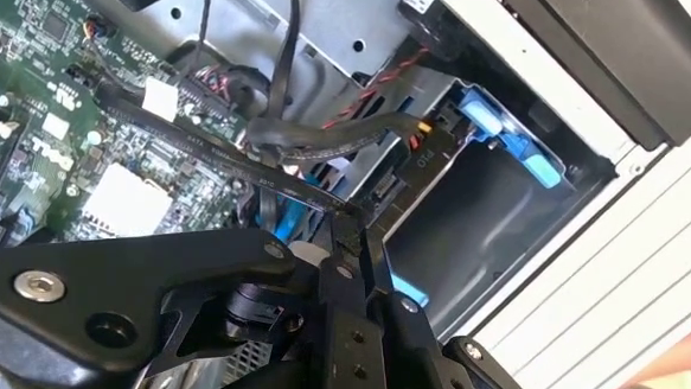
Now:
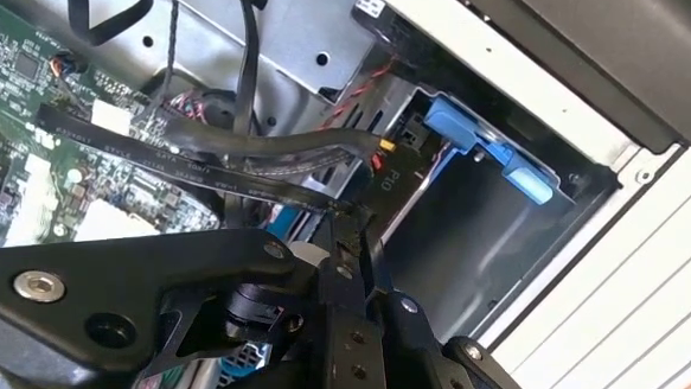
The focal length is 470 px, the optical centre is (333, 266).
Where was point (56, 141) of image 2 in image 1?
[76, 103]
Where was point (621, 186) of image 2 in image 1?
[617, 176]
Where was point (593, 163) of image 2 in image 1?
[596, 154]
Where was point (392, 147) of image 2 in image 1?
[429, 129]
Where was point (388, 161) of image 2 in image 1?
[424, 142]
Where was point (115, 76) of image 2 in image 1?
[142, 44]
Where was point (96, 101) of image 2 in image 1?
[122, 67]
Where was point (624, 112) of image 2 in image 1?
[626, 113]
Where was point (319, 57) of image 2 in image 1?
[356, 44]
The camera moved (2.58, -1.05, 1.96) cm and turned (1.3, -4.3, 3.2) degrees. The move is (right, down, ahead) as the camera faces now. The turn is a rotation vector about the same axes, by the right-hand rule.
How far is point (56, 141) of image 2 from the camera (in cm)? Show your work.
Match in image 1: (76, 103)
Lens distortion: small
Corrected for the turn = (76, 103) rotated by (-1.3, 4.3, -3.2) degrees = (114, 134)
Disparity in x = 114 − 56 = 58 px
Pixels from centre = 114 − 333 = -219 px
Depth = (focal length × move right − pixels from centre × move ahead) ÷ disparity = (470 × 2.58 − (-219) × 1.96) ÷ 58 = (1212.6 − (-429.24)) ÷ 58 = 1641.84 ÷ 58 = 28.3 cm
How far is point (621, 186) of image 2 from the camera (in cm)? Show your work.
Match in image 1: (617, 176)
Lens distortion: small
Corrected for the turn = (617, 176) rotated by (-1.3, 4.3, -3.2) degrees = (660, 165)
Disparity in x = 660 − 621 = 39 px
Pixels from centre = 660 − 333 = 327 px
Depth = (focal length × move right − pixels from centre × move ahead) ÷ disparity = (470 × 2.58 − 327 × 1.96) ÷ 39 = (1212.6 − 640.92) ÷ 39 = 571.68 ÷ 39 = 14.7 cm
